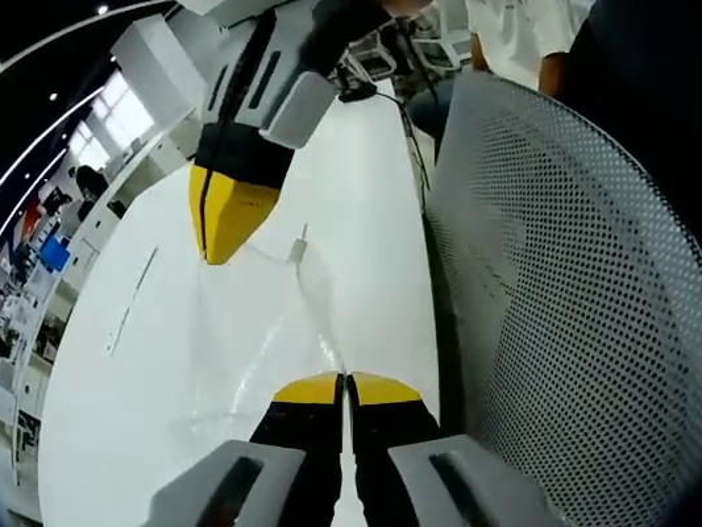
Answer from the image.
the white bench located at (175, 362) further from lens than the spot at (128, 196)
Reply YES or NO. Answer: NO.
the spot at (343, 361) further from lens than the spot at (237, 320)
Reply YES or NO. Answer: NO.
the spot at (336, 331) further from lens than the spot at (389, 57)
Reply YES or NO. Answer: NO.
